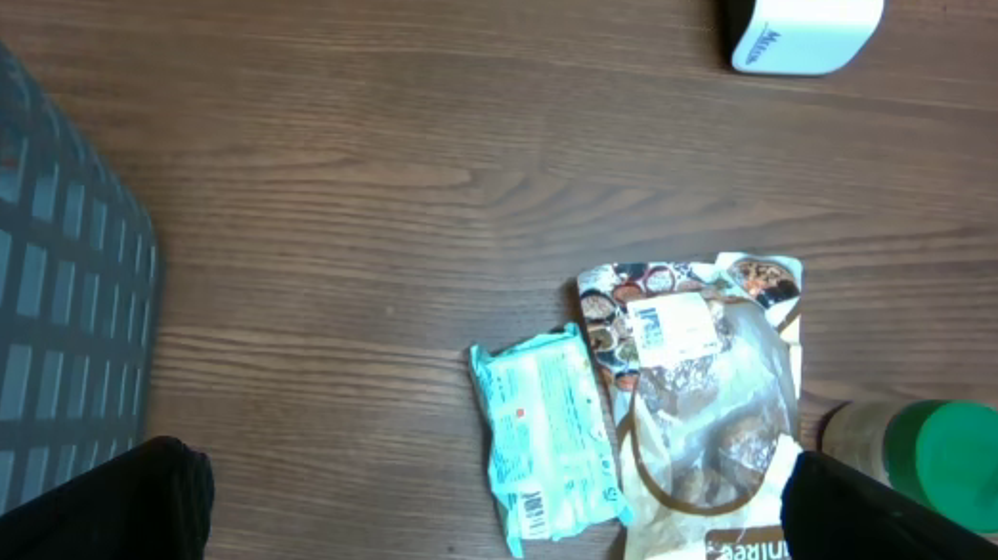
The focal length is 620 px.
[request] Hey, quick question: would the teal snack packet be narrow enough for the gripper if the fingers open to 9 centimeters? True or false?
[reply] true
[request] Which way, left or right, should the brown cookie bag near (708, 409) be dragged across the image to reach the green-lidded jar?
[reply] right
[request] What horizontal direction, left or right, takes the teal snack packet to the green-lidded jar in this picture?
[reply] right
